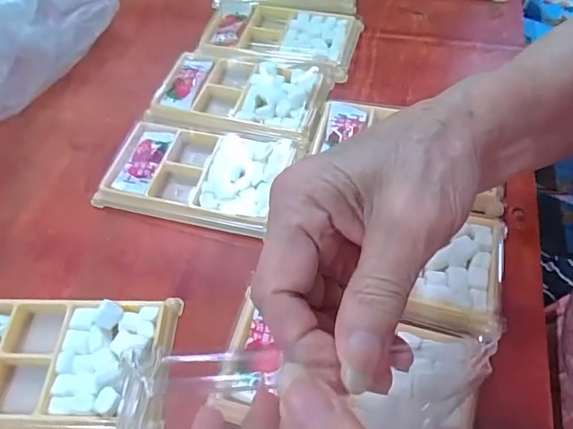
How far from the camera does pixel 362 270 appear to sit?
0.547 feet

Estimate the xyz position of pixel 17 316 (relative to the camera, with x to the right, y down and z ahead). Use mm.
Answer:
(-162, 62, 293)

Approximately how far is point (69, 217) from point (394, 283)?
26.4cm

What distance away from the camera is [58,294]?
0.311 meters

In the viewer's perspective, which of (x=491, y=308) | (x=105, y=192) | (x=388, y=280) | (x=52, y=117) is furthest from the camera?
(x=52, y=117)

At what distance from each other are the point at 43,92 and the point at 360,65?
27.2 centimetres

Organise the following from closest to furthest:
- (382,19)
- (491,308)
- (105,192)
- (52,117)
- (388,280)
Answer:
(388,280) → (491,308) → (105,192) → (52,117) → (382,19)

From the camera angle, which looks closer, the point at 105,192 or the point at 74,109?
the point at 105,192

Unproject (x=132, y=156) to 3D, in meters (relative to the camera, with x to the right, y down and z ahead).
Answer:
(-0.114, -0.043, 0.358)

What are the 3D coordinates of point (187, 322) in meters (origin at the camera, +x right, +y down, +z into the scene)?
(-0.060, 0.066, 0.296)

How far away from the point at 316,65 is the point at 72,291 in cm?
25.2

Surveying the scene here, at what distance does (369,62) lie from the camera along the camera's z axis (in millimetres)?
420

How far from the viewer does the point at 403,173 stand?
16.8 cm

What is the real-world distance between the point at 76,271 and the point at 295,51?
0.808 ft

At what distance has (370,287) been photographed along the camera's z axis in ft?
0.538

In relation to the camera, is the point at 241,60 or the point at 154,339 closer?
the point at 154,339

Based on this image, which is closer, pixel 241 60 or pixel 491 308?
pixel 491 308

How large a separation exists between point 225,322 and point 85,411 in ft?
0.287

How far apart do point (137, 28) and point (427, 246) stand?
0.391m

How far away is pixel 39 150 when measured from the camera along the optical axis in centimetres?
38.2

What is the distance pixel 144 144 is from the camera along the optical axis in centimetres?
36.4

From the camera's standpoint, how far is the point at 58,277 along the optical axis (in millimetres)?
318

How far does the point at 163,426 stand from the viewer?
26.2cm
